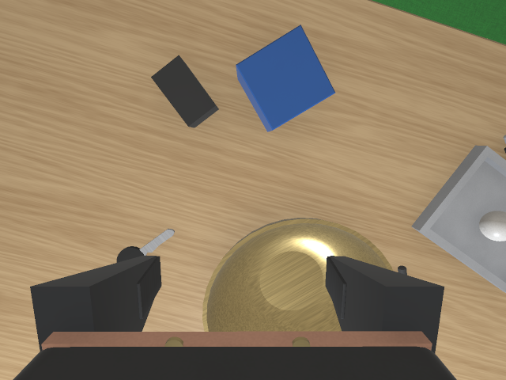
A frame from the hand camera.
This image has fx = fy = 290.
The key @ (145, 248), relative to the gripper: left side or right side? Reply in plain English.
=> Compared with the jaws, the key @ (145, 248) is off to the left.
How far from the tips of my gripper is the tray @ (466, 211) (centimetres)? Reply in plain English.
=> Measured from the fingertips, the tray @ (466, 211) is 21.9 centimetres away.
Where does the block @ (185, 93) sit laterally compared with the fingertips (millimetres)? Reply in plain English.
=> Taken left-right from the claw, the block @ (185, 93) is located 43 millimetres to the left.
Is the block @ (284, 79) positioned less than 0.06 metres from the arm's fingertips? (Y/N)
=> N
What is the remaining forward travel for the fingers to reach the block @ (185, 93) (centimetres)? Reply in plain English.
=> The approach-axis offset between the TCP and the block @ (185, 93) is 8.5 centimetres.
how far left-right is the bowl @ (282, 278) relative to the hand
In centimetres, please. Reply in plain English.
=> In the left-right direction, the bowl @ (282, 278) is displaced from the claw by 3.1 centimetres to the right.
